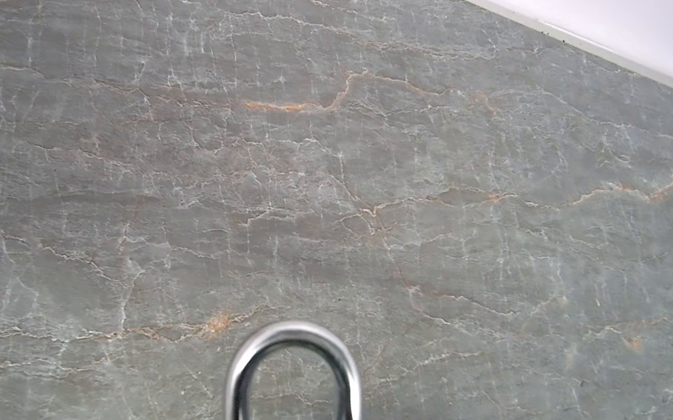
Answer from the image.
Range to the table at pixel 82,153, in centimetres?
Roughly 26.3 cm from the viewpoint.

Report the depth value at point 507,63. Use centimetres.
About 45.3 cm.

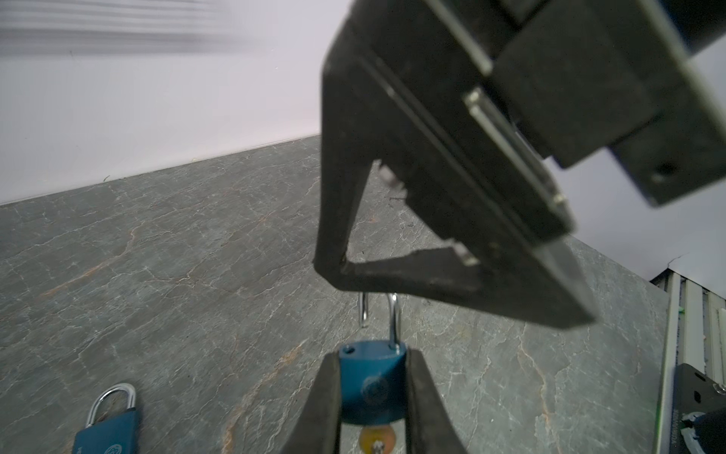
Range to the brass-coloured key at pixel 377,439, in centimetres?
Roughly 8.7 cm from the viewpoint.

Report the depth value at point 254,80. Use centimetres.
About 51.8 cm.

